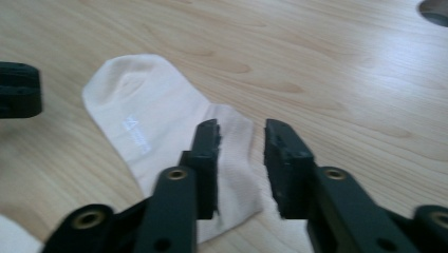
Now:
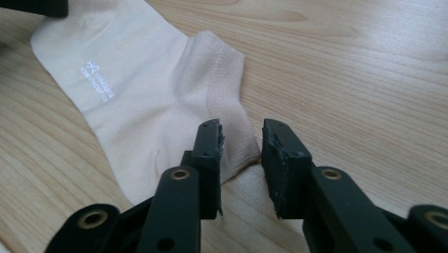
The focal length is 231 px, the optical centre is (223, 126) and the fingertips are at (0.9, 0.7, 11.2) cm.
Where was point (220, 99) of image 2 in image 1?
[234, 160]
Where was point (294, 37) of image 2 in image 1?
[292, 107]
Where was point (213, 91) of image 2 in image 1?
[229, 153]
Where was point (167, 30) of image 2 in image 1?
[192, 93]
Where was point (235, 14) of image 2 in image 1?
[246, 81]
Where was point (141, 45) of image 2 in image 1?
[171, 106]
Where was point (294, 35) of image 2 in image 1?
[292, 105]
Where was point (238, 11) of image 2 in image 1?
[248, 79]
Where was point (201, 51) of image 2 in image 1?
[222, 120]
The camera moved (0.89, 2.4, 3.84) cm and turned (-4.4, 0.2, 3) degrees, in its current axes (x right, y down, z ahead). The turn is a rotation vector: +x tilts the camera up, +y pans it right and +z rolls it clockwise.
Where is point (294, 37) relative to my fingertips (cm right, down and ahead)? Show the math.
In image 1: (292, 107)
Lens distortion: small
With the camera's turn undone = (292, 107) rotated by (4.4, -0.2, -3) degrees = (290, 85)
Shift in y = 85 - 37 = 48 px
Pixels from centre = 85 - 126 = -41 px
Depth = (focal length * move down - pixels from centre * move ahead) / shift = (231 * 2.4 - (-41) * 3.84) / 48 = (554.4 - (-157.44)) / 48 = 711.84 / 48 = 14.8 cm
Right of the camera = (x - centre x) * depth / focal length = (294 - 223) * 14.8 / 231 = 4.5 cm
Down from the camera = (y - centre y) * depth / focal length = (37 - 126) * 14.8 / 231 = -5.7 cm
From the fingertips = (right, down, depth) - fingertips = (4.5, -5.7, 14.8) - (0.9, 0.7, 11.2) = (3.6, -6.4, 3.6) cm
Between the fingers? no
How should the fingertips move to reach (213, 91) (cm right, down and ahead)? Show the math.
In image 1: (229, 153)
Lens distortion: small
With the camera's turn undone = (229, 153) rotated by (4.4, -0.2, -3) degrees = (229, 135)
Shift in y = 135 - 91 = 44 px
Pixels from centre = 135 - 126 = 9 px
Depth = (focal length * move down - pixels from centre * move ahead) / shift = (231 * 2.4 - 9 * 3.84) / 44 = (554.4 - 34.56) / 44 = 519.84 / 44 = 11.8 cm
Right of the camera = (x - centre x) * depth / focal length = (213 - 223) * 11.8 / 231 = -0.5 cm
Down from the camera = (y - centre y) * depth / focal length = (91 - 126) * 11.8 / 231 = -1.8 cm
From the fingertips = (right, down, depth) - fingertips = (-0.5, -1.8, 11.8) - (0.9, 0.7, 11.2) = (-1.4, -2.5, 0.6) cm
Between the fingers? no
